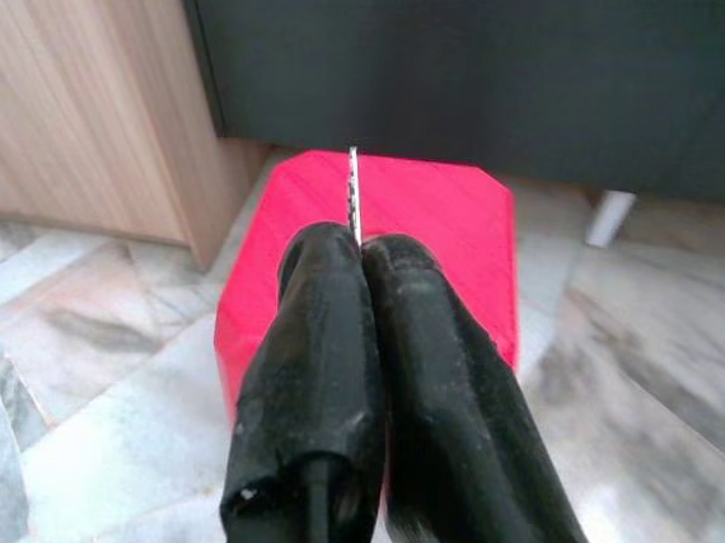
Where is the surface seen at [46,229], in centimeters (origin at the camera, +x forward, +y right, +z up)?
(107.6, -68.3, 9.1)

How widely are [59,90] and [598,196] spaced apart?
107.1cm

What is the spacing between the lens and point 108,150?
795 millimetres

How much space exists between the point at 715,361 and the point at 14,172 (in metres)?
1.285

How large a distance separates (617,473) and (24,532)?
0.880 meters

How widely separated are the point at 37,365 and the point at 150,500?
34.1 centimetres

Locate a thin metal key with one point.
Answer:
(354, 199)

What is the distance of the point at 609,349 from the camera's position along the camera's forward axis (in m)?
0.920

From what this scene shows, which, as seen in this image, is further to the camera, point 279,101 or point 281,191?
point 279,101

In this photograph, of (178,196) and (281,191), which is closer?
(281,191)

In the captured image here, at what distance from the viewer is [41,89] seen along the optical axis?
28.49 inches

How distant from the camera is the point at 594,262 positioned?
1.042 metres

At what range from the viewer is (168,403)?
0.839 m

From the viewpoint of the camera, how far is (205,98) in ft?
2.855

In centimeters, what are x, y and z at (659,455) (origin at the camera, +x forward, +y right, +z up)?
(80.4, 46.1, -28.6)

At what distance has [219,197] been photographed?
985mm

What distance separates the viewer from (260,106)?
87.0cm

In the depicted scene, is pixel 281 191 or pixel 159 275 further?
pixel 159 275
